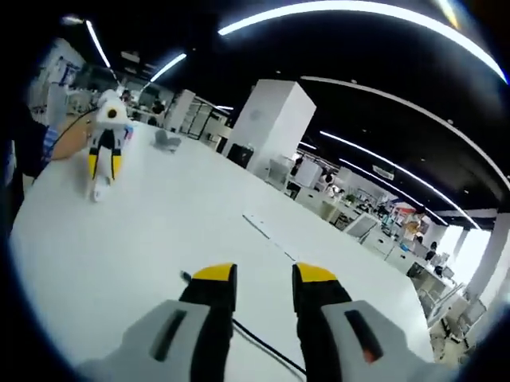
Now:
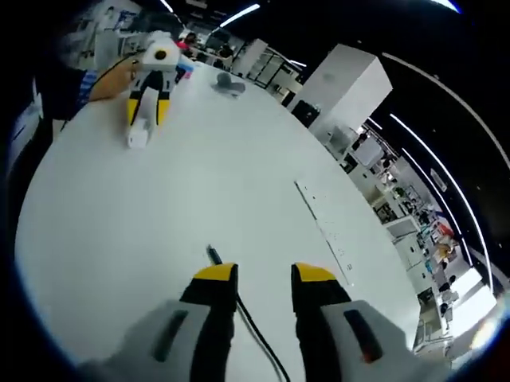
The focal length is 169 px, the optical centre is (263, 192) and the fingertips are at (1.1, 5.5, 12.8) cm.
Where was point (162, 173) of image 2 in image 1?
[126, 220]
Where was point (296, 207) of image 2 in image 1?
[248, 235]
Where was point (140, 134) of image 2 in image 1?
[102, 188]
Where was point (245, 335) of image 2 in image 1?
[241, 340]
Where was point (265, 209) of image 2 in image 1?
[222, 239]
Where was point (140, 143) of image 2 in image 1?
[102, 196]
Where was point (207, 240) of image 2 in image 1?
[177, 268]
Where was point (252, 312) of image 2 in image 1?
[240, 321]
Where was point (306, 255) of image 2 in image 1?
[272, 271]
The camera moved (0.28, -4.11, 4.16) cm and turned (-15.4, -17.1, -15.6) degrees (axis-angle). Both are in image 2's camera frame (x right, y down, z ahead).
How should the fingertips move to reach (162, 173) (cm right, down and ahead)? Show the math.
Same point in image 1: (126, 220)
Lens distortion: too large to triangulate
Depth by eye ≈ 22.5 cm
Right of the camera ≈ -15.6 cm
Down from the camera ≈ -3.1 cm
Offset = (right, down, depth) − fingertips = (-15.6, -3.1, 22.5) − (1.1, 5.5, 12.8) = (-16.7, -8.6, 9.7) cm
Is that point where the fingertips would close? no
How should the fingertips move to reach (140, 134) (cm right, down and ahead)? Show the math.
Same point in image 1: (102, 188)
Lens distortion: too large to triangulate
Depth by eye ≈ 20.4 cm
Right of the camera ≈ -19.6 cm
Down from the camera ≈ -9.4 cm
Offset = (right, down, depth) − fingertips = (-19.6, -9.4, 20.4) − (1.1, 5.5, 12.8) = (-20.7, -14.9, 7.6) cm
Is that point where the fingertips would close? no
